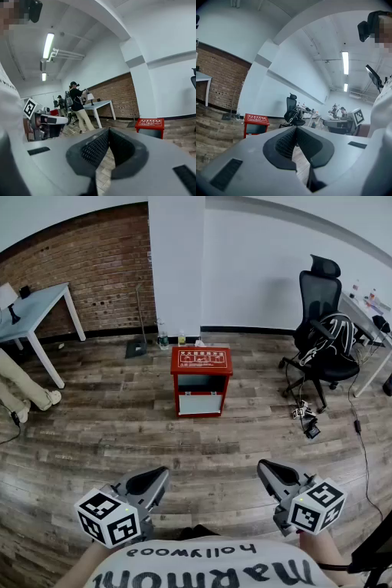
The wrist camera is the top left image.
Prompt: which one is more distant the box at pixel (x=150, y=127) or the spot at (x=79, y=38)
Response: The farther one is the spot at (x=79, y=38).

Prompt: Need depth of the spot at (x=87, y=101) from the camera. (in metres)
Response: Estimated at 3.196 m.

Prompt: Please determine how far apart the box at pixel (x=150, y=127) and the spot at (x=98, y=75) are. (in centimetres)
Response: Close to 207.1 cm.

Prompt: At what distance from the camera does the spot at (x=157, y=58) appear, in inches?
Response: Close to 36.5 in.

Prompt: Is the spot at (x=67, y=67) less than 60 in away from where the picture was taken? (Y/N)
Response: N

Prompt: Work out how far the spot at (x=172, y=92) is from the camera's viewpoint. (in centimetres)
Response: The spot at (x=172, y=92) sits about 93.3 cm away.

